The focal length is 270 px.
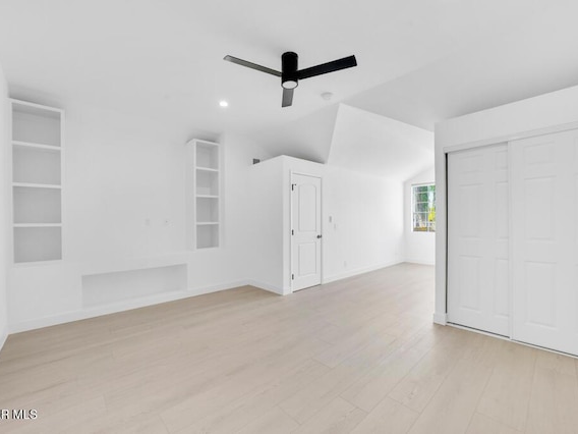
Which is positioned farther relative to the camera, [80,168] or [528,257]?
[80,168]

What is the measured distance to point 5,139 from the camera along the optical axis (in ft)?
9.92

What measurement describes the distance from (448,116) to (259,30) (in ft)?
9.08

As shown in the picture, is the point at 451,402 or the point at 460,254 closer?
the point at 451,402

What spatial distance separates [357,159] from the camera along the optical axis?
219 inches

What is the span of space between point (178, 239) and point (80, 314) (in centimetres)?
165

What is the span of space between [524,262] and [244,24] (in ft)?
11.3

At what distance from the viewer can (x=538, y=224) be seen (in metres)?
2.65

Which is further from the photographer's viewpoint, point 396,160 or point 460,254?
point 396,160

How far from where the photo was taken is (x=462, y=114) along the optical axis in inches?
137

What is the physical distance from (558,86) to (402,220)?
16.8 feet

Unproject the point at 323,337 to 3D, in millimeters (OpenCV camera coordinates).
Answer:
(370, 1313, 2916)

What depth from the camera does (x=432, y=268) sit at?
666 centimetres

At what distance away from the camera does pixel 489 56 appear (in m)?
2.60

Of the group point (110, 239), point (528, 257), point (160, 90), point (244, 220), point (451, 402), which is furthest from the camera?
point (244, 220)

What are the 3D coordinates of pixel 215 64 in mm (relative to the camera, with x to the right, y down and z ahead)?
(-767, -1579, 2774)

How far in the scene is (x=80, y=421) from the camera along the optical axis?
5.64ft

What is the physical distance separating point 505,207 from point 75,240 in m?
5.37

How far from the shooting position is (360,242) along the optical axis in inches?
243

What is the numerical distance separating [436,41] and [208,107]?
2.89m

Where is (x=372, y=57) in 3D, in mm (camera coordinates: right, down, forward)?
(829, -1575, 2650)

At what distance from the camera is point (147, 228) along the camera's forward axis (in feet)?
14.2

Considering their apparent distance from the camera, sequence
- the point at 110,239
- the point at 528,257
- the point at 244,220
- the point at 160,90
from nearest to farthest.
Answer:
the point at 528,257 < the point at 160,90 < the point at 110,239 < the point at 244,220
